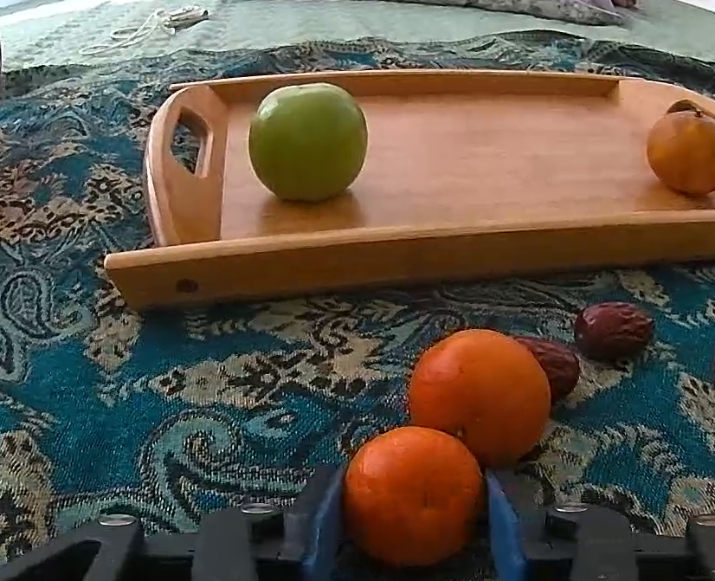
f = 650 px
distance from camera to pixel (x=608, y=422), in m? I'd say 0.190 m.
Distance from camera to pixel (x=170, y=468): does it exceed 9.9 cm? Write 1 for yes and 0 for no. 1
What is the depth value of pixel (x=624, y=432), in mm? The camera is 186 mm from pixel (x=624, y=432).
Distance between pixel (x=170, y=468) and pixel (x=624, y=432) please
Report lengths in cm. ~13.8 cm
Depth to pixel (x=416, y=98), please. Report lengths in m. Approximately 0.444 m.
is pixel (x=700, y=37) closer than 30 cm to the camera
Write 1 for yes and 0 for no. 0
